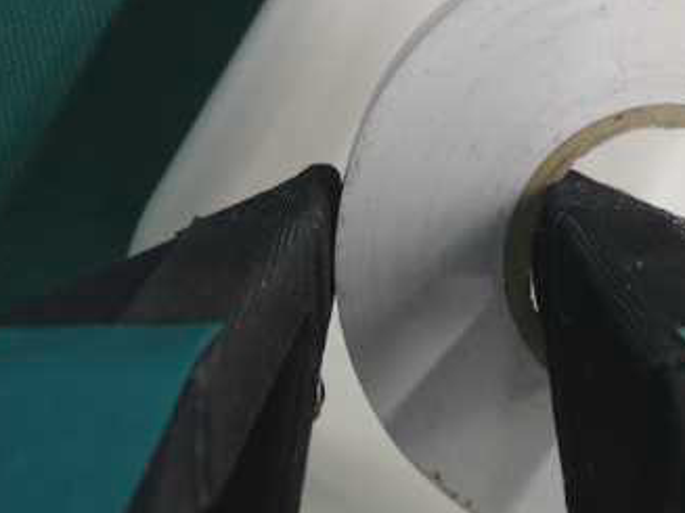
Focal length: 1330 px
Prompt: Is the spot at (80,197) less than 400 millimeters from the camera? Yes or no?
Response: Yes

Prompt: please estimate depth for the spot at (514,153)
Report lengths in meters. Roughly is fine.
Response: Around 0.14 meters

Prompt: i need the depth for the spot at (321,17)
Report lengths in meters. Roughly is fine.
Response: Around 0.19 meters

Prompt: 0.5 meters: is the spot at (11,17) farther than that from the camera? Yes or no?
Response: No

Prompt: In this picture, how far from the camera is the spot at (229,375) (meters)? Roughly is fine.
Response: Around 0.10 meters

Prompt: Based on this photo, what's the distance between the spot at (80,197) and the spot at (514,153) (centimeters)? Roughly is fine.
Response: Around 11 centimeters

